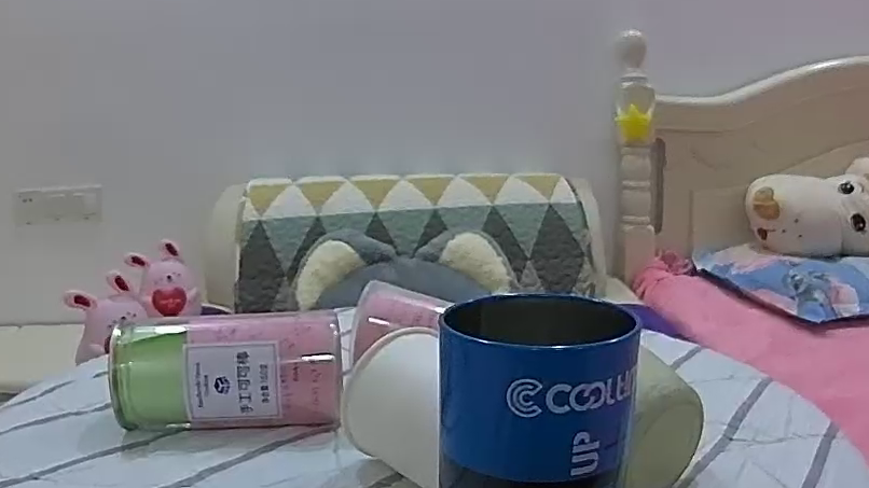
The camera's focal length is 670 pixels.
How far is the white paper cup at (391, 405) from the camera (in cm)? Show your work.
True size ≈ 6.6 cm
Edge pixels: (391, 332), (391, 466)
Apparent size = 466 - 332 = 134 px
Distance = focal length × true size / apparent size = 670 × 6.6 / 134 = 33.0 cm
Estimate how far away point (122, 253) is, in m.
1.50
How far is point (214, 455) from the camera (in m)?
0.36
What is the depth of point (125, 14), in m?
1.34
